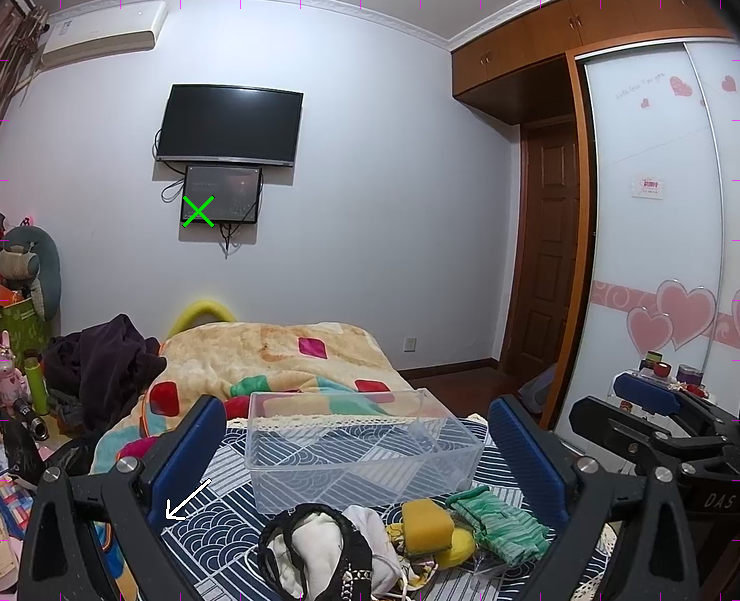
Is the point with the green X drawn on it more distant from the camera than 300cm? nope
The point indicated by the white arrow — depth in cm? roughly 5.7cm
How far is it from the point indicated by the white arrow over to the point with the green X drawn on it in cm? roughly 155.9cm
